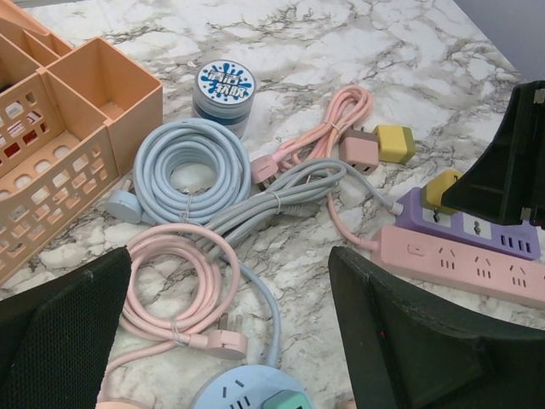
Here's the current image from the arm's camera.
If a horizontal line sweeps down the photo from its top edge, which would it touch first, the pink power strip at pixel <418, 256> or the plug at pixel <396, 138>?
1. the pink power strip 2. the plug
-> 2
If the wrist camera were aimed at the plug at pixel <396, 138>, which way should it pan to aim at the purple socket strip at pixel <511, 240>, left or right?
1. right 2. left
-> 1
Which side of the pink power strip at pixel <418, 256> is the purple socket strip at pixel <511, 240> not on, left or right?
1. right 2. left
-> 2
